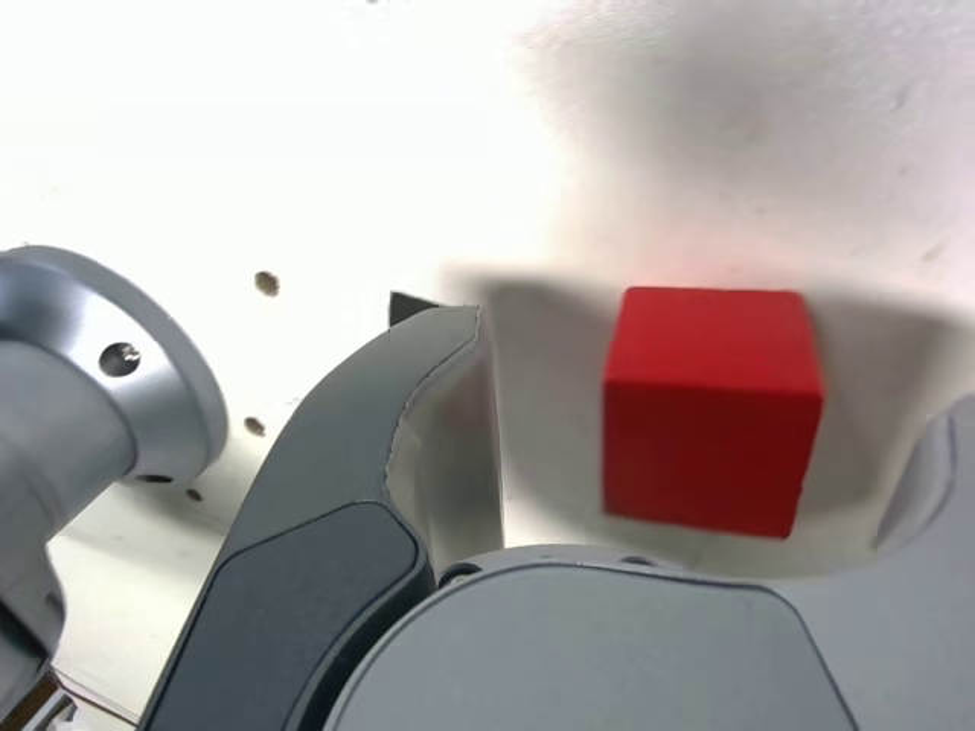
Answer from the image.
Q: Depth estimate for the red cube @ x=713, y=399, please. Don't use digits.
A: one hundred six millimetres
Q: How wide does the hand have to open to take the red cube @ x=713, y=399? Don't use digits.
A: thirty-seven millimetres
